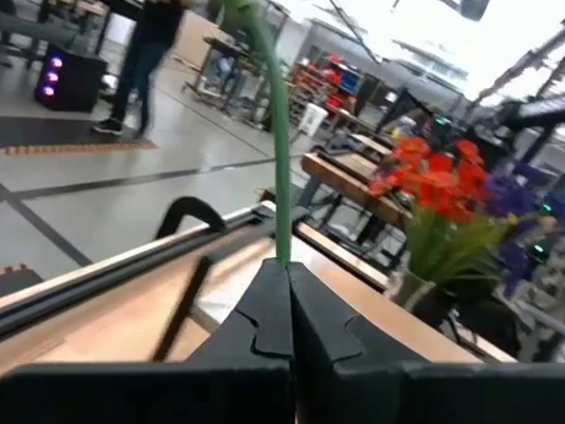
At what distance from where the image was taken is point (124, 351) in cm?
37.1

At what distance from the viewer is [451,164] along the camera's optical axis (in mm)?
490

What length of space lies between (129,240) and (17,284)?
0.654m

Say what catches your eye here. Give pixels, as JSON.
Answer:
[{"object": "maroon flower", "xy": [282, 150]}]

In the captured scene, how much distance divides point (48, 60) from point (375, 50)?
3658mm

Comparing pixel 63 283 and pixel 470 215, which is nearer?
pixel 63 283

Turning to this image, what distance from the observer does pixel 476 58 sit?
466.7cm

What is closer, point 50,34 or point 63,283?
point 63,283

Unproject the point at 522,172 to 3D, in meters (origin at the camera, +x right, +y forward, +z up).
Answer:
(0.275, 0.475, 0.046)

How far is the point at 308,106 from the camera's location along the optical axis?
521.1cm

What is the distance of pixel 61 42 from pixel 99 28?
0.518 m

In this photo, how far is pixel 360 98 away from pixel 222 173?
2381mm

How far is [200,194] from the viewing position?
295.5cm

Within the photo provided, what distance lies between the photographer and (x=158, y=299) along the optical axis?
1.507 feet

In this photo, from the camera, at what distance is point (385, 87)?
4997mm

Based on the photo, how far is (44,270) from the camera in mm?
1534

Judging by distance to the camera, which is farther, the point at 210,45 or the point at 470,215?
the point at 210,45

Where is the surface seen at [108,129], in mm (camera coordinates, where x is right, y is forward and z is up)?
(-1423, 3141, 675)
